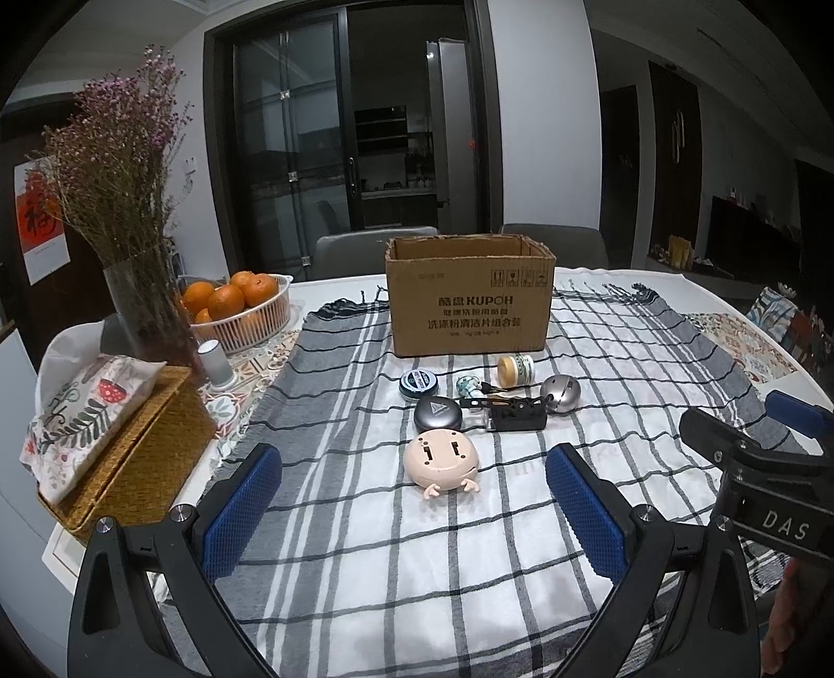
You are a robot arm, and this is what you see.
Which is nearer to us in this shot, the pink round toy located at (442, 459) or the silver mouse located at (559, 394)? Use a full sentence. Between the silver mouse located at (559, 394) and the pink round toy located at (442, 459), the nearer to the camera turns out to be the pink round toy.
Distance from the small jar located at (515, 369) to the blue tin located at (418, 385)? Use centimetres. Use a full sentence. Measured in 3D, the distance from the blue tin located at (418, 385) to the small jar located at (515, 369) is 12.1 cm.
Camera-wise, the dark grey case located at (438, 415) or the open cardboard box located at (469, 298), which is closer? Use a full sentence. Of the dark grey case located at (438, 415) and the open cardboard box located at (469, 298), the shallower in depth is the dark grey case.
What's the minimum gripper opening that fits around the pink round toy located at (442, 459)? Use centimetres. Use a full sentence. From the image, the width of the pink round toy located at (442, 459) is estimated at 6.7 cm.
What's the straight distance from the silver mouse located at (559, 394) over to the small grey cylinder located at (217, 360)? Use centimetres. Use a full sentence. The estimated distance from the small grey cylinder located at (217, 360) to the silver mouse located at (559, 394) is 47.4 cm.
